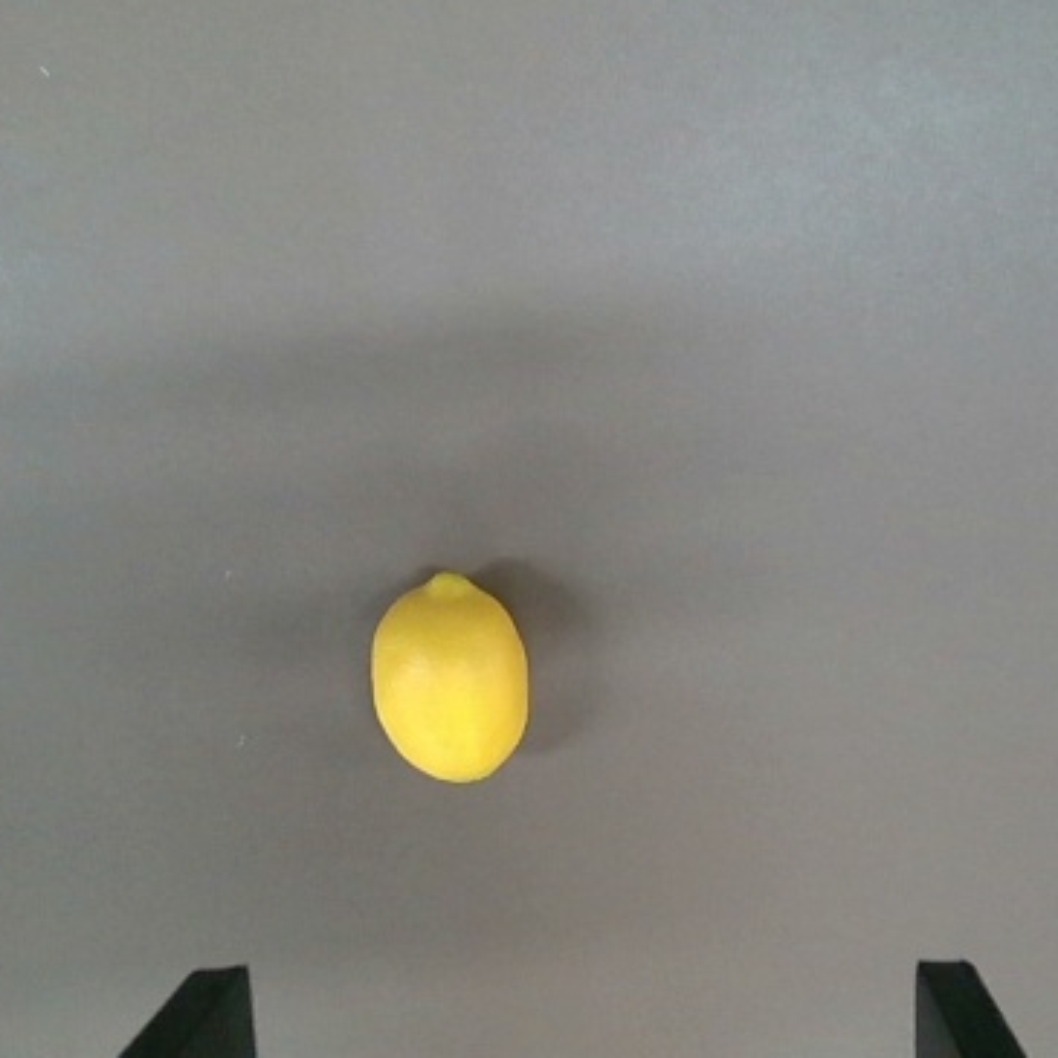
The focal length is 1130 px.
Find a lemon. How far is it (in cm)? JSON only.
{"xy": [450, 671], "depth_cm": 45.2}
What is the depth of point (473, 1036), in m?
0.58
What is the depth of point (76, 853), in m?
0.55
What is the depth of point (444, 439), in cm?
48.8
